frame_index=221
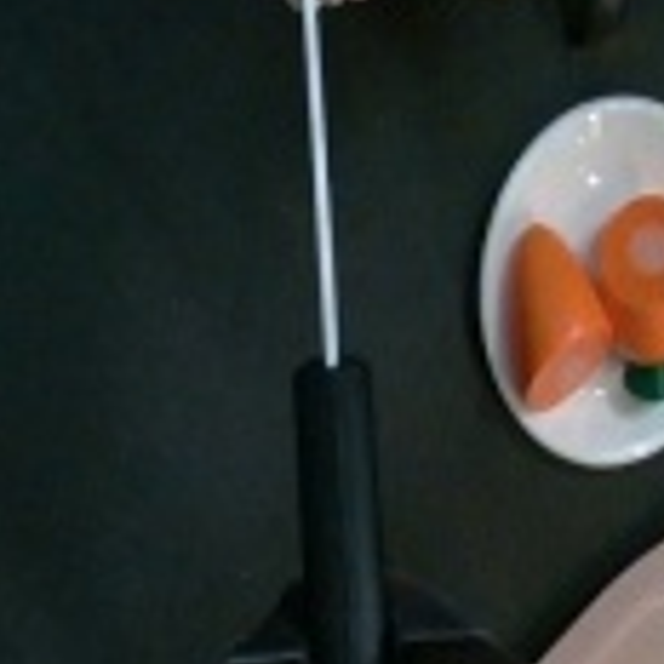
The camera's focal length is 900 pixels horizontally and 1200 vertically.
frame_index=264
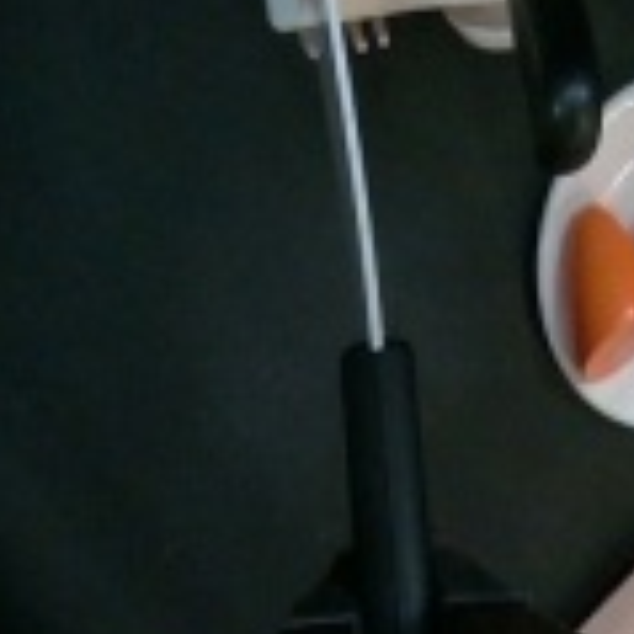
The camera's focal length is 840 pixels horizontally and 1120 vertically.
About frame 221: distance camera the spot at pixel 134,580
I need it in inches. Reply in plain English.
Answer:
It's 12.9 in away.
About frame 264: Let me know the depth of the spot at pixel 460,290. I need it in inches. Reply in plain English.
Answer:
Approximately 12.2 in.
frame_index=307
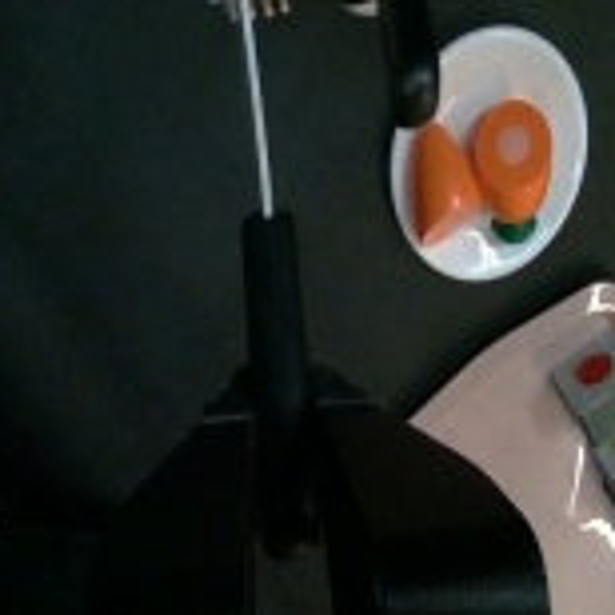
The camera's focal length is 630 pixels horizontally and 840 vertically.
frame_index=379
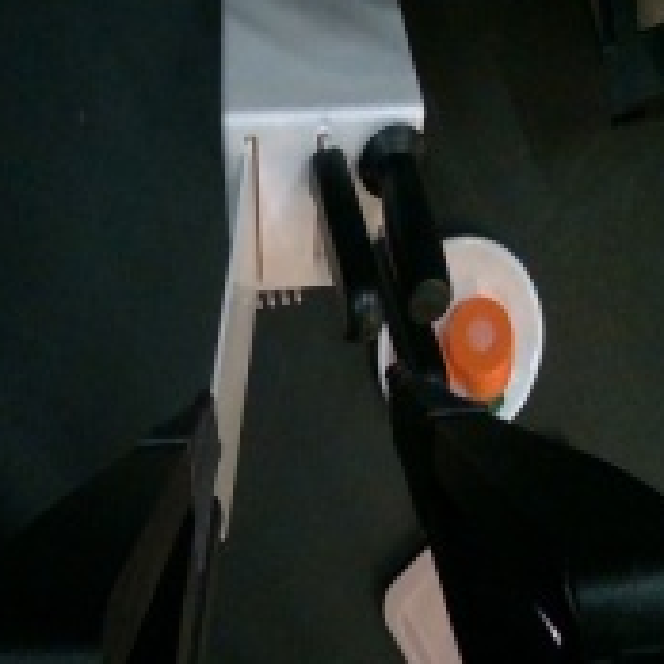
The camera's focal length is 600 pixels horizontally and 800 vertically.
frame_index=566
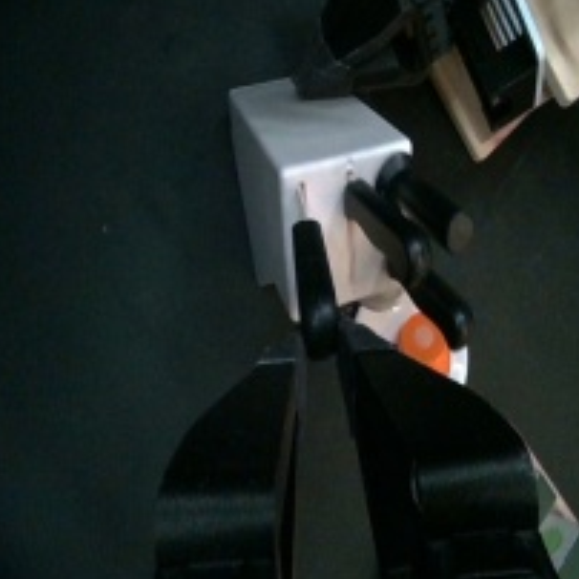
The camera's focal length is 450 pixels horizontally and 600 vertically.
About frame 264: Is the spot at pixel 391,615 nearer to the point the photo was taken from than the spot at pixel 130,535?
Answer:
Yep.
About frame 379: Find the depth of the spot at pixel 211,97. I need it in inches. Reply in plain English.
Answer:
The depth is 12.3 in.
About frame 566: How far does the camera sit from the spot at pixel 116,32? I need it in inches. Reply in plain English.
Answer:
About 12.9 in.
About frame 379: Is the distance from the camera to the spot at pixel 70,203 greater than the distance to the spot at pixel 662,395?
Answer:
Nope.
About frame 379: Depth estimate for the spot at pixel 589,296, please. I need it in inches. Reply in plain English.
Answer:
14.0 in.
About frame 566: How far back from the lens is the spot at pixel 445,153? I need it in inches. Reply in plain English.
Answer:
Approximately 14.0 in.
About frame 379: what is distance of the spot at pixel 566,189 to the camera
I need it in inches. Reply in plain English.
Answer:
13.4 in, roughly.
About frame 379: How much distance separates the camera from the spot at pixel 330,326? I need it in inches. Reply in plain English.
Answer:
It's roughly 13.7 in from the lens.
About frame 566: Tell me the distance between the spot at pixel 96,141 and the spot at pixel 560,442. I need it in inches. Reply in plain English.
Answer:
About 15.8 in, straight-line.
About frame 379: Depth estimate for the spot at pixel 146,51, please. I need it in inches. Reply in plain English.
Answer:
It's about 12.0 in away.
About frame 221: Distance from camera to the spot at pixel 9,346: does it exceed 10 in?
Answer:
Yep.
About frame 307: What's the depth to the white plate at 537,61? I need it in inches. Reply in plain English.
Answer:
Approximately 11.8 in.
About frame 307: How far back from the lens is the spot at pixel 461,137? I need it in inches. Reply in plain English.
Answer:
Depth: 12.1 in.
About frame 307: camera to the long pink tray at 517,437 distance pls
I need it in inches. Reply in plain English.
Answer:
Roughly 14.8 in.
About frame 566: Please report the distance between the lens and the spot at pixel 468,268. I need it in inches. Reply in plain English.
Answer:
It's 13.9 in away.
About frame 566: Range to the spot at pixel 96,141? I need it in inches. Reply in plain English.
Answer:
That's 12.7 in.
